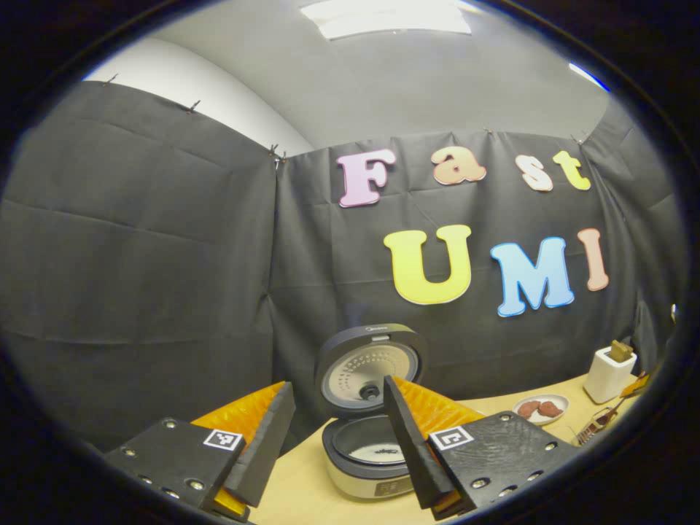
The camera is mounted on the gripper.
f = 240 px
From the lens, the surface at <419, 109> is about 80 inches away.
Of the surface at <525, 351> and the surface at <244, 159>, the lower depth value goes to the surface at <525, 351>.
The distance from the camera to the surface at <537, 268> comes out to 30 inches.
Of the surface at <510, 290> and the surface at <329, 106>, the lower depth value goes to the surface at <510, 290>.
